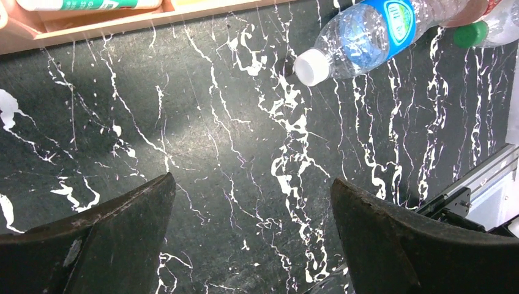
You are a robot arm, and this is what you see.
From the hand's current position, the bottle located at (491, 33) is to the right.
